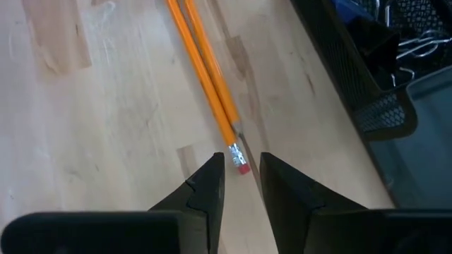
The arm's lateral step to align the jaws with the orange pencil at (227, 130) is 0.010m left.
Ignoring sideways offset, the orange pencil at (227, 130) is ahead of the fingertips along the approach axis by 0.043m.
